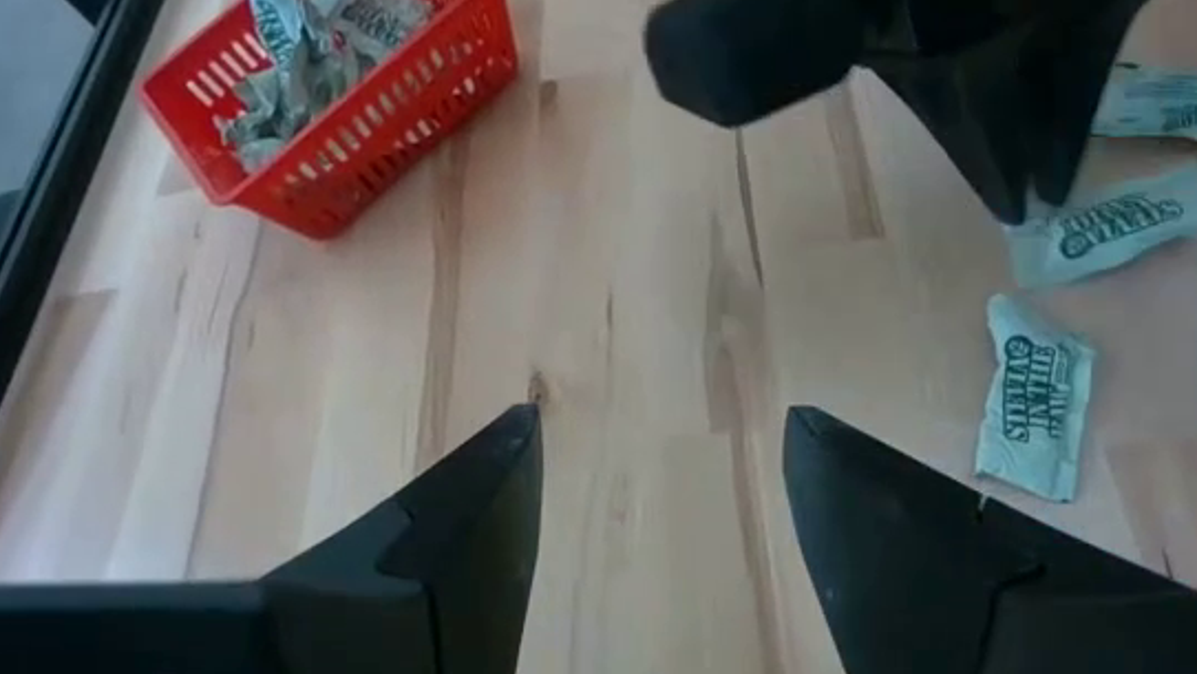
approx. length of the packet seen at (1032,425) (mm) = 50
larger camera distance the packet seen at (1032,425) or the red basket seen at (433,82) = red basket
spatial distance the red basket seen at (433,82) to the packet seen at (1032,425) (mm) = 252
